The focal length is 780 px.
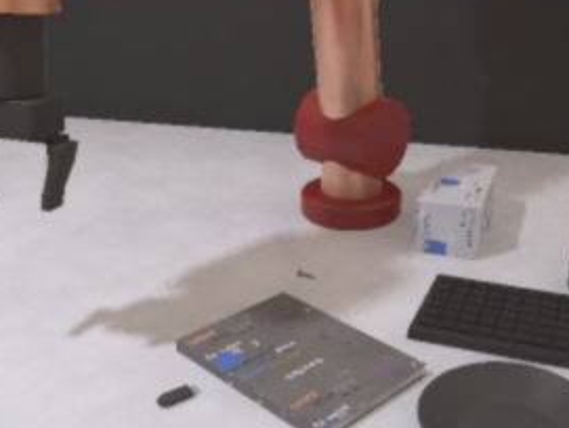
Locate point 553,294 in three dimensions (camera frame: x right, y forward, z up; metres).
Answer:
(0.291, 0.815, -0.088)

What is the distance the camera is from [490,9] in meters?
1.260

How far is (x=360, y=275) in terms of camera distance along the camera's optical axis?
907 millimetres

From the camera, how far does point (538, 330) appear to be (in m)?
0.749

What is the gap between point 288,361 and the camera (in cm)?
72.5

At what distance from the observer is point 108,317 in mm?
836

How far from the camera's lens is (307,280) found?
0.901m

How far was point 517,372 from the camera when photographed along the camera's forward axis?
2.234 feet

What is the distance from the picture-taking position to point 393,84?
135.5 cm

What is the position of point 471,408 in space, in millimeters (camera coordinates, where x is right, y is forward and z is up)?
(161, 662, -167)

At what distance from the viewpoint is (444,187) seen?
0.973m
